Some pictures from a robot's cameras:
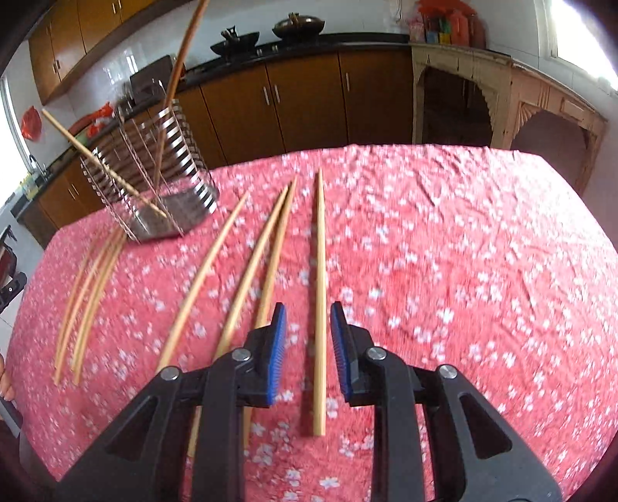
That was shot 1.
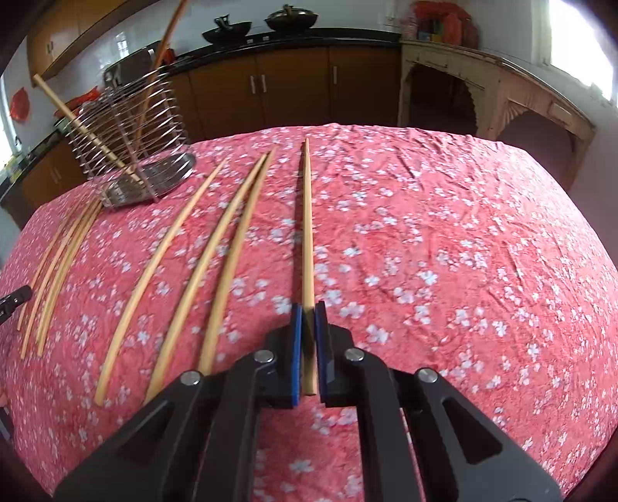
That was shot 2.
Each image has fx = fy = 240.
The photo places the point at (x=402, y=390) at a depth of seven centimetres.
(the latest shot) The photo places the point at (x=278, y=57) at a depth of eighty-nine centimetres.
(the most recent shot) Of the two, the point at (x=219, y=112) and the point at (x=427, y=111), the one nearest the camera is the point at (x=427, y=111).
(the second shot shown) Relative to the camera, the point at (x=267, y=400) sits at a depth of six centimetres.
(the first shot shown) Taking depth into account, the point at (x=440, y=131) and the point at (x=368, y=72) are forty-nine centimetres apart.
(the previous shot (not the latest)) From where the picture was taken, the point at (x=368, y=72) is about ninety-four centimetres away.
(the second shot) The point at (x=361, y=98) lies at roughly one hundred nine centimetres from the camera.
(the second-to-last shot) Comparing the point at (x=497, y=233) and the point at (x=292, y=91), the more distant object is the point at (x=292, y=91).
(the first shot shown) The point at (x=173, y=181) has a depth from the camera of twenty centimetres.
